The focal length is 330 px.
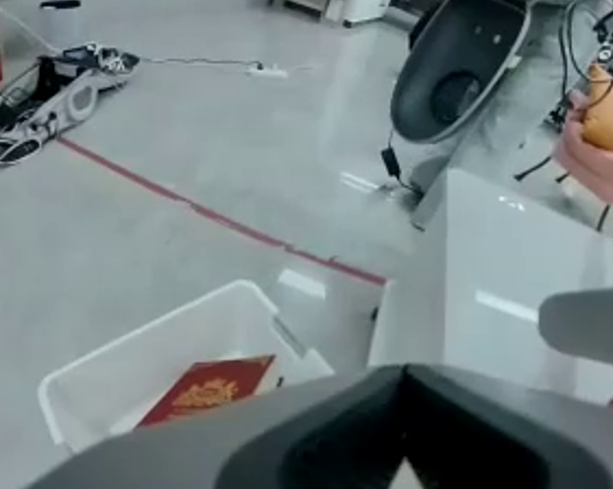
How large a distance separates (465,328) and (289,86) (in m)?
1.730

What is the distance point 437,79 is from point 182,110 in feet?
3.327

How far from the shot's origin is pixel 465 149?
86.9 centimetres

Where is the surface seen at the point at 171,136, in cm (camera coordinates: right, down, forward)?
(-50.0, -37.4, 116.1)

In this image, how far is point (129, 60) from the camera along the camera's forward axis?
133.1 cm

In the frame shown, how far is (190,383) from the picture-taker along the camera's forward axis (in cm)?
54.4

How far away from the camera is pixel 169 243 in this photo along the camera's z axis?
84.9cm

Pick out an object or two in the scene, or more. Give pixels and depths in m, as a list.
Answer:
- book [206,394]: 0.502 m

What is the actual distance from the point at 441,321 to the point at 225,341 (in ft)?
1.458

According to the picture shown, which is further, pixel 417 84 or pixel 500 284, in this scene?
pixel 417 84

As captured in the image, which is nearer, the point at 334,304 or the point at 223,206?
the point at 334,304

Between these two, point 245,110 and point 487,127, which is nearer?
point 487,127

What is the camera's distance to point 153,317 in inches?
27.91

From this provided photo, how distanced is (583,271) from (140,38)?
7.860 ft

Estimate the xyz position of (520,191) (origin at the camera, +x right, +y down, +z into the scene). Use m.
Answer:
(1.116, -0.267, 1.476)

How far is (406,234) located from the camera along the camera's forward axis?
104.9 centimetres

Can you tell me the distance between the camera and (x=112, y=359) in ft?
1.494

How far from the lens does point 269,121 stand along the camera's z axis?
4.549 ft
